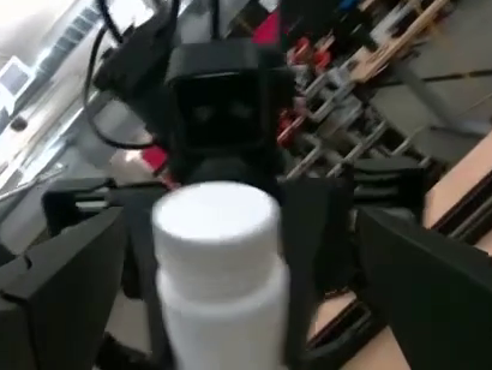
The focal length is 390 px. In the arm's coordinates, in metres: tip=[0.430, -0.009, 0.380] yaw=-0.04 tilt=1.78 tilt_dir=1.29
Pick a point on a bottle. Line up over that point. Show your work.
Bottle: pixel (222, 272)
Spot straight below the gripper: (239, 221)
Gap right in the picture: about -0.012 m
Gap up in the picture: about -0.006 m
Picture right, in the arm's axes = (cos(yaw), sin(yaw)) = (cos(-0.04), sin(-0.04)) = (0.999, -0.040)
Picture up, in the arm's axes = (-sin(yaw), cos(yaw)) = (0.040, 0.999)
Move = gap right * picture right + gap up * picture up = -0.012 * (0.999, -0.040) + (-0.006) * (0.040, 0.999) = (-0.012, -0.006) m
Goal = tip + move = (0.430, -0.009) + (-0.012, -0.006) = (0.418, -0.015) m
Length of the move = sqrt((-0.012)^2 + (-0.006)^2) = 0.013 m
Lined up already (within 0.02 m)? 0.013 < 0.02, so yes
